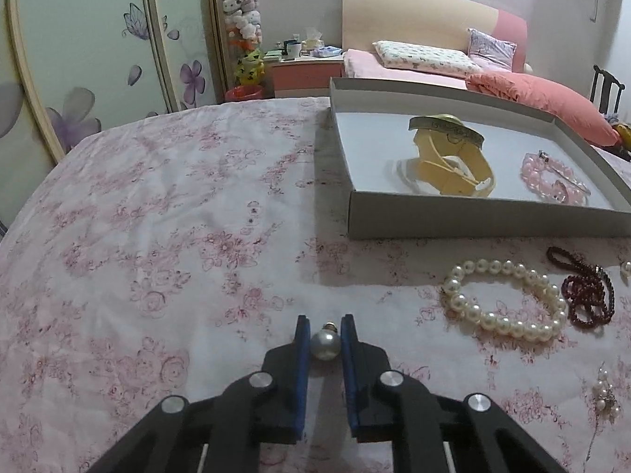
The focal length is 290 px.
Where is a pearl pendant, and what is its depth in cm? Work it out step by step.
Position in the image: (325, 343)
Opposite edges: (320, 329), (329, 360)
Size in the image = √((329 - 320)² + (360 - 329)²) = 32 px
Actual size ≈ 1.4 cm
Depth = focal length × actual size / size in the image = 290 × 1.4 / 32 = 12.7 cm
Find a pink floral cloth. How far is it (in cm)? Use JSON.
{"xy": [172, 250], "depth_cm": 15.8}
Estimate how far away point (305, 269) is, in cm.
15.0
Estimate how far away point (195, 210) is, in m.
0.18
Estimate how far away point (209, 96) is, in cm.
158.8
